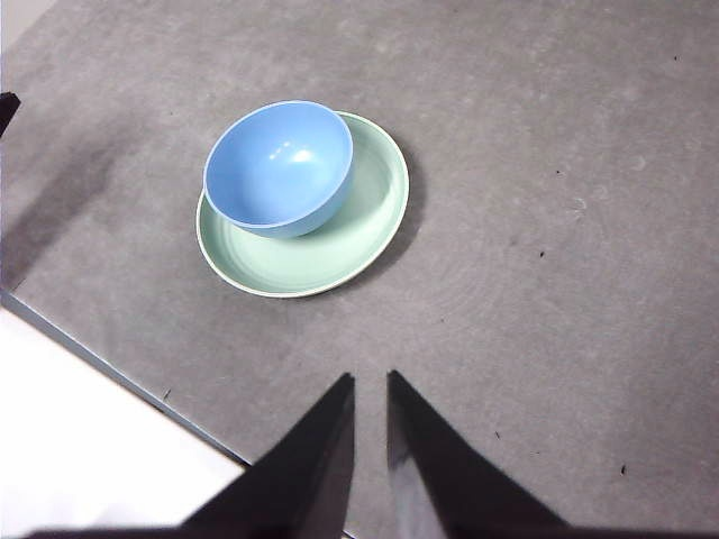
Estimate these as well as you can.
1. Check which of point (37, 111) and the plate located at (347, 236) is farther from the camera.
Point (37, 111).
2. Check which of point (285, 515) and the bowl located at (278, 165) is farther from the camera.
The bowl located at (278, 165).
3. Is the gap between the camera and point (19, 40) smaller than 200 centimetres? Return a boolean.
True
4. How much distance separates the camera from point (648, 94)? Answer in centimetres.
45.7 centimetres.
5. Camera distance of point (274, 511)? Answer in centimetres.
6.9 centimetres.
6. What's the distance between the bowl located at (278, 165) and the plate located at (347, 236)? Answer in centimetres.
10.6 centimetres.
